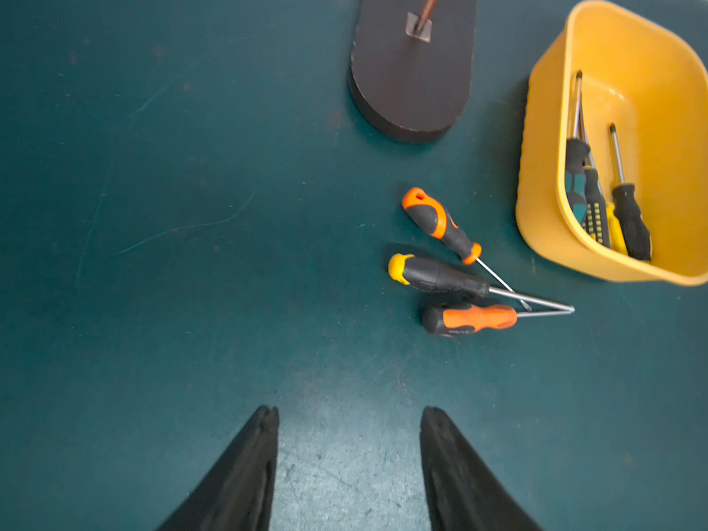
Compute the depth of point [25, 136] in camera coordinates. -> The z-distance from the camera to point [25, 136] is 0.219 m.
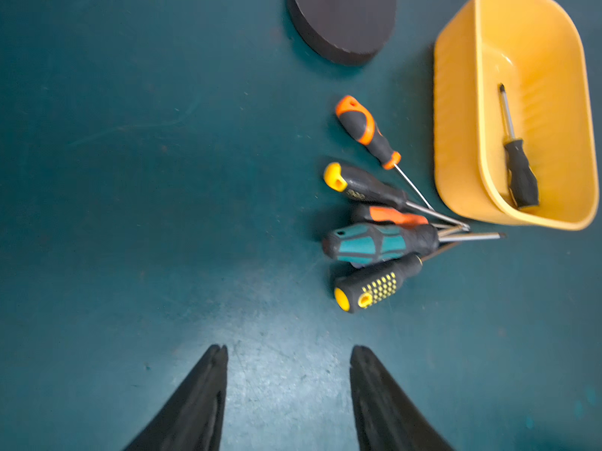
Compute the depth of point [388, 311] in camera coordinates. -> The z-distance from the camera to point [388, 311] is 0.252 m.
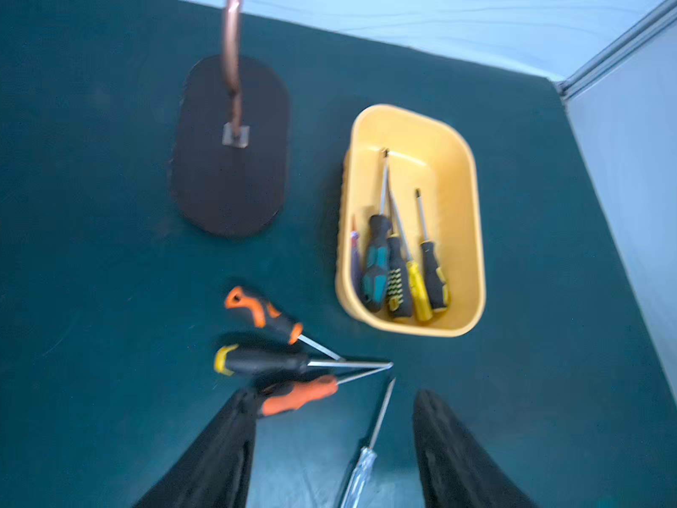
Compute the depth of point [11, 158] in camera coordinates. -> The z-distance from the camera to point [11, 158] is 0.265 m.
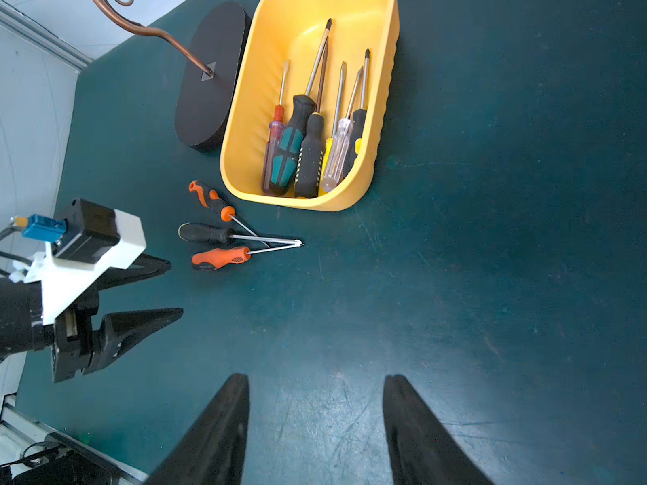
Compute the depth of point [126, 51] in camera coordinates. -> The z-distance from the camera to point [126, 51] is 0.571 m.
